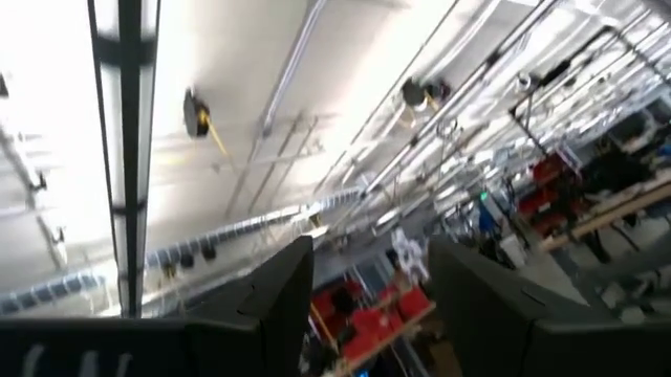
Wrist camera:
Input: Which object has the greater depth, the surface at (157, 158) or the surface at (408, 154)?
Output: surface at (408, 154)
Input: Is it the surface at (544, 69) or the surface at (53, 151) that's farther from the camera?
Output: surface at (544, 69)
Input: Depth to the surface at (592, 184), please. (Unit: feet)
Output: 8.8
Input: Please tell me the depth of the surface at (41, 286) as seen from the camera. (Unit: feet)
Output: 10.7
